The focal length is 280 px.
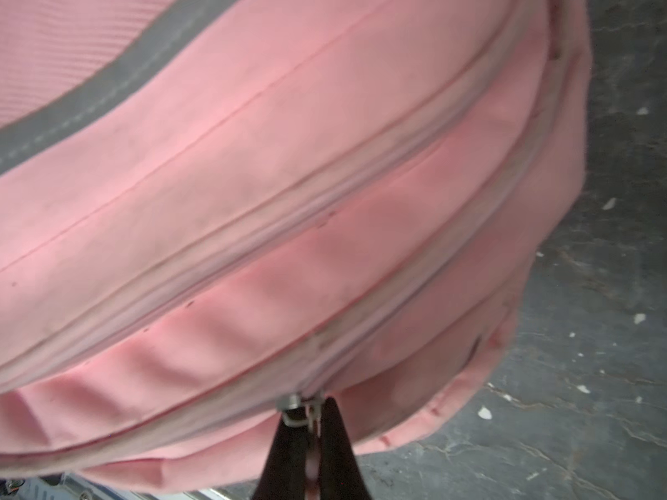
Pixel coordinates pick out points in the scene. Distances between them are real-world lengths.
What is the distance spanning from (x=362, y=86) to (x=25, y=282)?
3.71 inches

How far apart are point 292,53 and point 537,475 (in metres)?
0.255

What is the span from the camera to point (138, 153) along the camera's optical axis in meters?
0.063

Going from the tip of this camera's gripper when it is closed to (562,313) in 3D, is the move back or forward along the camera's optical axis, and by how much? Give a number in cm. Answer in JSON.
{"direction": "forward", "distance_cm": 8.1}

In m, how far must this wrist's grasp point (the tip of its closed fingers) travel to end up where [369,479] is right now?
0.157

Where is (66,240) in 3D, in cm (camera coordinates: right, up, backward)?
(-6.6, 0.2, -6.4)

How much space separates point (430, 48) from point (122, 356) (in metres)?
0.107

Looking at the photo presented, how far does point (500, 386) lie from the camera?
185 millimetres

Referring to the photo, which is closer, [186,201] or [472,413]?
[186,201]

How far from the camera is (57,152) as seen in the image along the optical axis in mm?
65

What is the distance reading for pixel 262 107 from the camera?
6.3 centimetres

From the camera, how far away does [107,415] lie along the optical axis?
7.2 cm

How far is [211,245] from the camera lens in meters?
0.066

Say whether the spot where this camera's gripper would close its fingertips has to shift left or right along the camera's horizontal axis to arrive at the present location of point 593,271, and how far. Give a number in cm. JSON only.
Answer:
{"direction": "right", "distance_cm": 15.4}

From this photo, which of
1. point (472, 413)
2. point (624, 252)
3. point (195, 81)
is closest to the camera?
point (195, 81)

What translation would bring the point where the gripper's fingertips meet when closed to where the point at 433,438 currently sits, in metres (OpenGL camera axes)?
(0.075, -0.069, -0.100)

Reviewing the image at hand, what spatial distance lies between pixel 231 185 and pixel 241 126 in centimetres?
1.3

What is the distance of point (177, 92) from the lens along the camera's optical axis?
6.2 cm

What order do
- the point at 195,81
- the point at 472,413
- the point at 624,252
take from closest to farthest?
the point at 195,81 → the point at 624,252 → the point at 472,413

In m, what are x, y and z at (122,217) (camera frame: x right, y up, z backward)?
(-0.051, 0.007, -0.064)

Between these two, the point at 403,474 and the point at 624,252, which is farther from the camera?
the point at 403,474

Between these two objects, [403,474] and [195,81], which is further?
[403,474]

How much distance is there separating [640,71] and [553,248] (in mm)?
92

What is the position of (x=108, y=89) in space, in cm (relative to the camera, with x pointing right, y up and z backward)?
(-5.5, 3.7, -6.5)

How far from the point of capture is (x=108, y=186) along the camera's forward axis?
2.51 inches

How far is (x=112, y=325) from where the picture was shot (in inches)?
2.68
